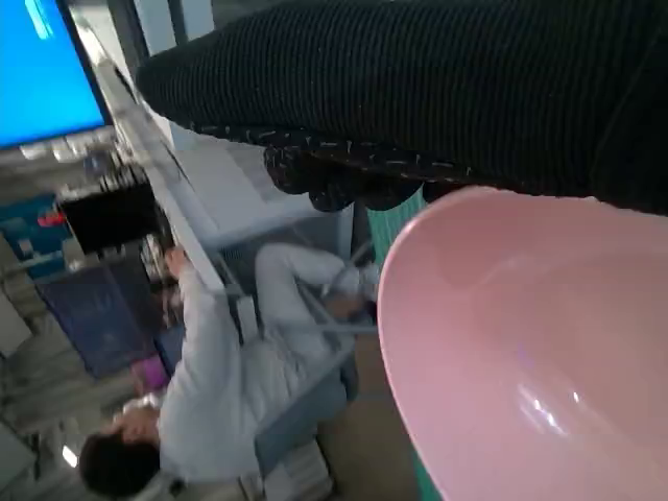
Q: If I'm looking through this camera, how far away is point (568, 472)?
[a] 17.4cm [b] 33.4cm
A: [a] 17.4cm
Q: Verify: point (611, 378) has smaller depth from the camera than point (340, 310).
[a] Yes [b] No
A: [a] Yes
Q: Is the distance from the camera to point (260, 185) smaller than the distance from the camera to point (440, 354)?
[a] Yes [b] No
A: [b] No
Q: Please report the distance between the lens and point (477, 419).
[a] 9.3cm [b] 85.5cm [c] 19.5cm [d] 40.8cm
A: [c] 19.5cm
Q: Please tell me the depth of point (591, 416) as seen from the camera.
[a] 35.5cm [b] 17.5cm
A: [b] 17.5cm
